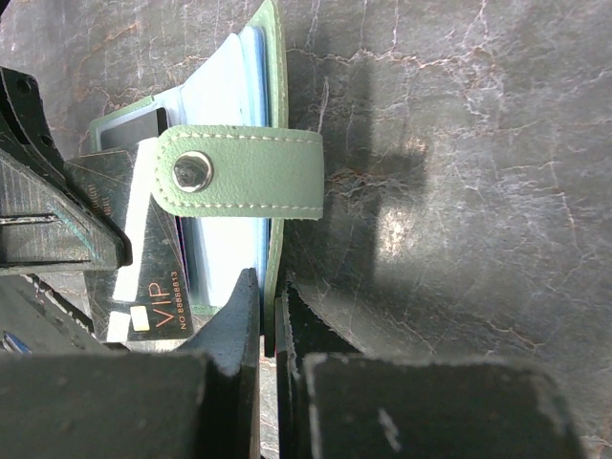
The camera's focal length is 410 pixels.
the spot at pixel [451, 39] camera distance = 120 mm
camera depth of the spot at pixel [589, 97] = 104 mm
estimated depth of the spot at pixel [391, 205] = 134 mm
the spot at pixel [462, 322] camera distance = 124 mm
